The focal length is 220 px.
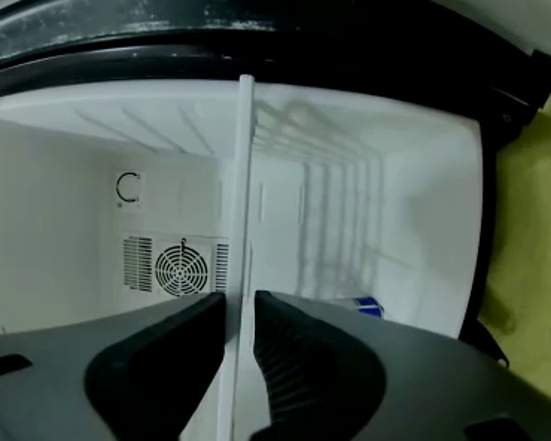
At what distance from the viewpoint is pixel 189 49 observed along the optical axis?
72 mm

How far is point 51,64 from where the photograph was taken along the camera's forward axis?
0.198ft

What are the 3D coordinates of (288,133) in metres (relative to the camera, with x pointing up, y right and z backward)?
(0.071, 0.012, -0.176)

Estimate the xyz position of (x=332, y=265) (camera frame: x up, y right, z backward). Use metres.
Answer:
(-0.071, 0.088, -0.352)

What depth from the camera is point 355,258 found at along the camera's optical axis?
314 millimetres

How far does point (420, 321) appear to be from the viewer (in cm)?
20.0

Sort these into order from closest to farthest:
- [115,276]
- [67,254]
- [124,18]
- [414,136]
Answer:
[124,18] → [414,136] → [67,254] → [115,276]

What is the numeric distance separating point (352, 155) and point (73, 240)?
0.373 metres

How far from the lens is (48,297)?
18.6 cm

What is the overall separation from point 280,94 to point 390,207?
7.36 inches

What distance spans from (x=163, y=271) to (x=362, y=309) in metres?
0.276

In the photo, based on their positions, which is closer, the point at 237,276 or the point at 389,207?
the point at 237,276

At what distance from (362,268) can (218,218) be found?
21.1 cm

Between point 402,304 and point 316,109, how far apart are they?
0.211m

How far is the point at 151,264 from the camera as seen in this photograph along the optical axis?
320 mm

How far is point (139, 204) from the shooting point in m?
0.303

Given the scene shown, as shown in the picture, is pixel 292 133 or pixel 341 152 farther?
pixel 341 152

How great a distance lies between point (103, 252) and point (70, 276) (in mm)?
76

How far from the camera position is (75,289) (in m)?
0.237

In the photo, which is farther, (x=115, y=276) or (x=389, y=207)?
(x=115, y=276)

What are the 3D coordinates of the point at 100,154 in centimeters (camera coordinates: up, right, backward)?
(8.9, -25.1, -25.5)

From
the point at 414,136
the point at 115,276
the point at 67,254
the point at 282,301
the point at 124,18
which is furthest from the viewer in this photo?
the point at 115,276

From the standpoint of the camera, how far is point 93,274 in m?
0.279
